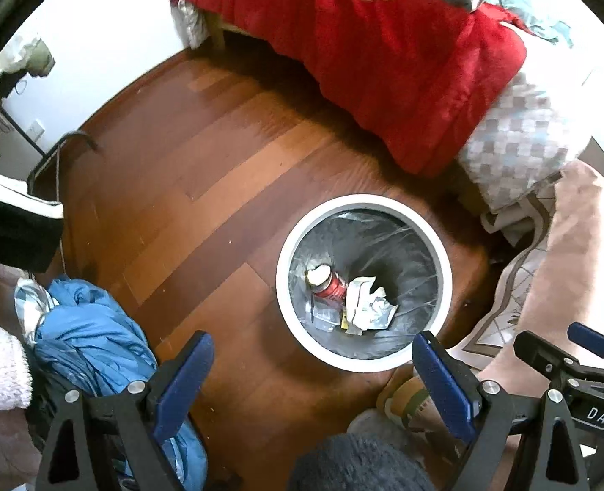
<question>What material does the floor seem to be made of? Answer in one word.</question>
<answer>Wood</answer>
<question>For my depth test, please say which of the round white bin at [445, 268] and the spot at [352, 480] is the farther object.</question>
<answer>the round white bin</answer>
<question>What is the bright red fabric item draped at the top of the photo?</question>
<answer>A blanket</answer>
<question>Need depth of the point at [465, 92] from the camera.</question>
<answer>38.1 centimetres</answer>
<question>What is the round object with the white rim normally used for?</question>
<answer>Holding trash</answer>
